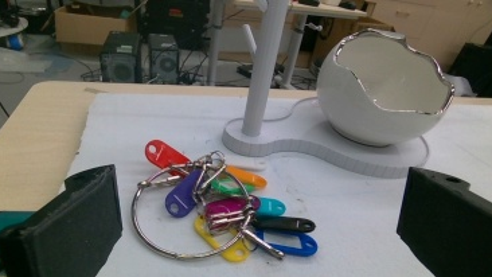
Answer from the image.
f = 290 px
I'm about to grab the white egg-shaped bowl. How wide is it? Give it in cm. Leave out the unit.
13

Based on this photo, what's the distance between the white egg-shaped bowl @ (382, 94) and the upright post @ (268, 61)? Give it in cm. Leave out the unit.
19

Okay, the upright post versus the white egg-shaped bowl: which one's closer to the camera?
upright post

